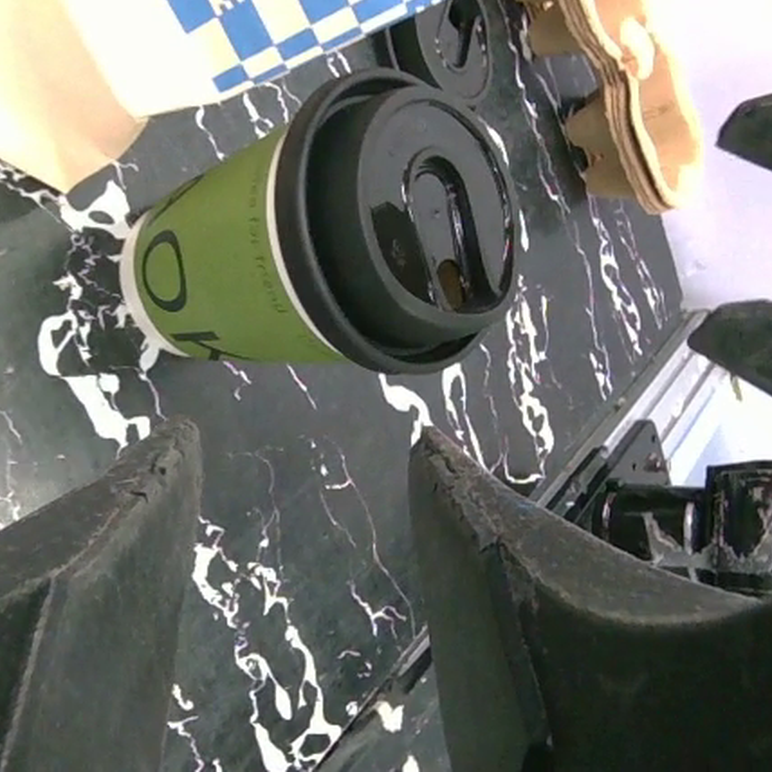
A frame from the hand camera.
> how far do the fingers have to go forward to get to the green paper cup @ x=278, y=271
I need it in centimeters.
Approximately 6.5 centimeters
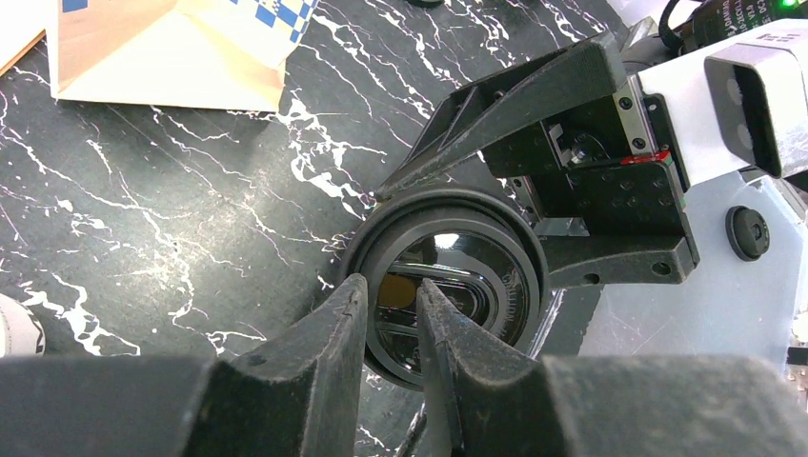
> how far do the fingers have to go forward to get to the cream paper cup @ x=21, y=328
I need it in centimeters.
Approximately 1.0 centimeters
